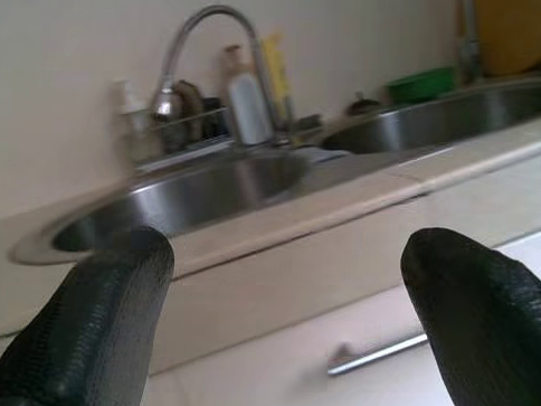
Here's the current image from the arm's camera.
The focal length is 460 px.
Input: is pixel 268,149 nearer to camera compared to pixel 196,318
Output: no
Input: is pixel 231,289 nearer to camera compared to pixel 220,78
Output: yes
Input: is pixel 487,208 nearer to camera compared to pixel 382,138
Output: yes
Input: In this picture, how far from the camera is pixel 361,323? No need to be exact.
Output: Estimated at 41 cm.
